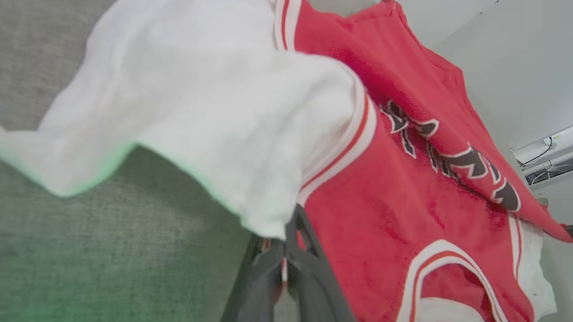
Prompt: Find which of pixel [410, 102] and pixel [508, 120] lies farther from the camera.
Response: Pixel [508, 120]

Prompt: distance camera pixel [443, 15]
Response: Approx. 67.4cm

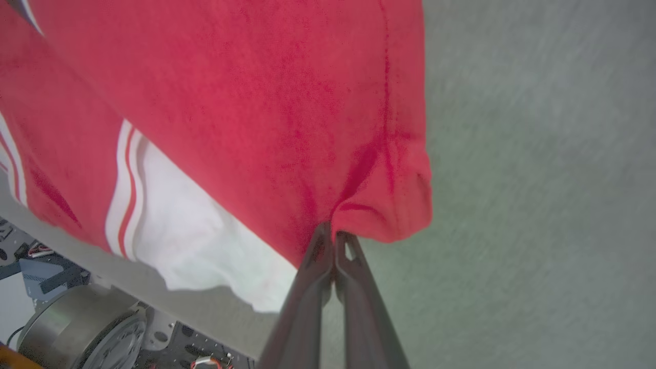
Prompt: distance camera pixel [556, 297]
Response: Approx. 14.0cm

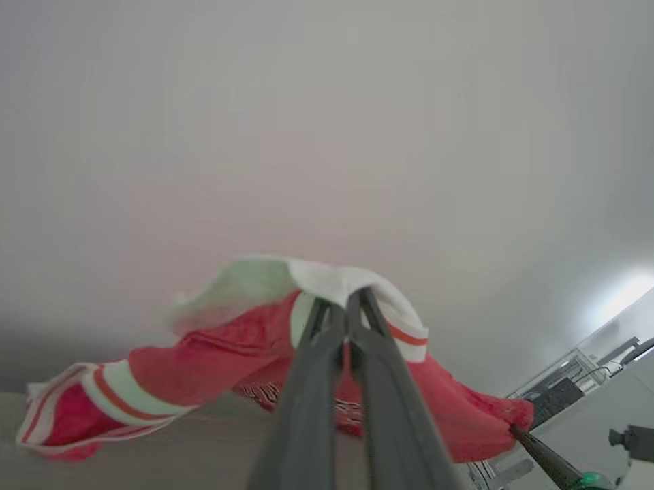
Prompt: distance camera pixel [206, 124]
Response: Approx. 26.8cm

